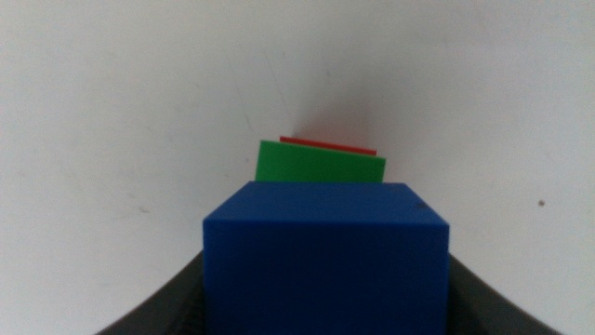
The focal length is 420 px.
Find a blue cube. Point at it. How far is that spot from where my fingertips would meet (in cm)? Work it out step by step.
Where the fingertips would meet: at (317, 283), depth ≈ 11.9 cm
Blue cube: at (324, 251), depth ≈ 9.5 cm
Forward = object depth − fingertip depth = 9.5 − 11.9 = -2.4 cm
Right of the fingertips ≈ 0.0 cm
Down from the fingertips ≈ -1.4 cm
Straight-line distance = √(forward² + right² + down²) = √((-2.4)² + 0.0² + (-1.4)²) = 2.8 cm
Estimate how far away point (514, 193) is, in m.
0.255
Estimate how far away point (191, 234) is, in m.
0.262
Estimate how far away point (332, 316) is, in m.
0.097
